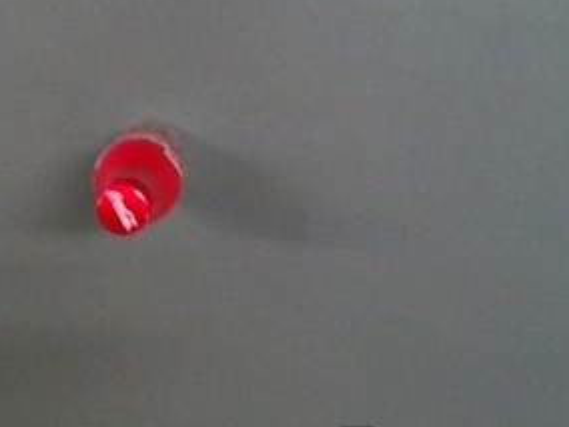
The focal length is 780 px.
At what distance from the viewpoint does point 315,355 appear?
610 millimetres

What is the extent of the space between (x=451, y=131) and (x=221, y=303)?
0.211m

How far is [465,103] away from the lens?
580 millimetres

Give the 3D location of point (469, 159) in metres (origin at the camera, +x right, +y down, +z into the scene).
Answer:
(0.132, -0.040, 0.590)

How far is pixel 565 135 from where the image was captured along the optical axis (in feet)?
1.947

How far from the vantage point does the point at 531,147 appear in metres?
0.593

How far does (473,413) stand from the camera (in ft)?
2.079

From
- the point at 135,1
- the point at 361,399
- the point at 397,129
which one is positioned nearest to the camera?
the point at 135,1

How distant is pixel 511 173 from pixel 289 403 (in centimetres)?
24.0

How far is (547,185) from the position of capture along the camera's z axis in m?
0.600

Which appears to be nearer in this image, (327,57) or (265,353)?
(327,57)

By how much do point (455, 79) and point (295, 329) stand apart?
0.717 feet

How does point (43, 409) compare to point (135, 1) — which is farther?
point (43, 409)

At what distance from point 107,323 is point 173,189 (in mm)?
190

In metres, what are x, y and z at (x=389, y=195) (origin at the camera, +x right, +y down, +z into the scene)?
(0.075, -0.014, 0.589)

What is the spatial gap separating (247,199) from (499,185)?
0.184m

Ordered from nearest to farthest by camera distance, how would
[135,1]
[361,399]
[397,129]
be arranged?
1. [135,1]
2. [397,129]
3. [361,399]

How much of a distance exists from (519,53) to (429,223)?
0.448ft

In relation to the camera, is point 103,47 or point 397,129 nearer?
point 103,47

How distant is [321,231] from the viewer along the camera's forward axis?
58.9cm

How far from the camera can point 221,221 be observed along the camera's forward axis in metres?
0.579

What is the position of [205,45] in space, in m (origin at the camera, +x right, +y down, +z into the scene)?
(-0.057, -0.121, 0.550)

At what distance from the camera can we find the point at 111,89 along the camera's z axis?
54.8 centimetres
